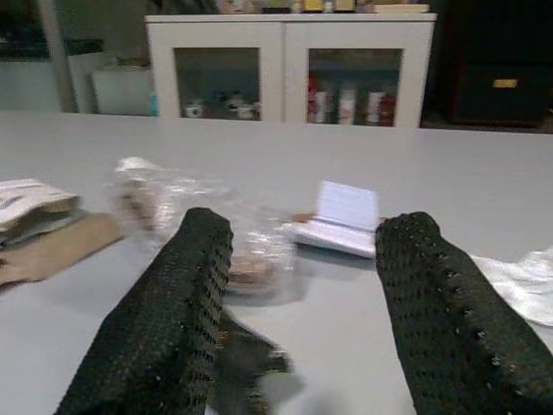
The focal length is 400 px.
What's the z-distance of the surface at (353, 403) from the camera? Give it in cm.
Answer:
Approx. 18.9 cm.
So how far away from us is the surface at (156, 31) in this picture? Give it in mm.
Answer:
Approx. 1018 mm.
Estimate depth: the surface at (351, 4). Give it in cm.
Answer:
Approx. 115.8 cm.
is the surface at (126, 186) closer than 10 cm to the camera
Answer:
No.
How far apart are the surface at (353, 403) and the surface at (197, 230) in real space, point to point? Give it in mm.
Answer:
Approx. 145 mm.
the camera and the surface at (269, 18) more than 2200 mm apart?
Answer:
No.
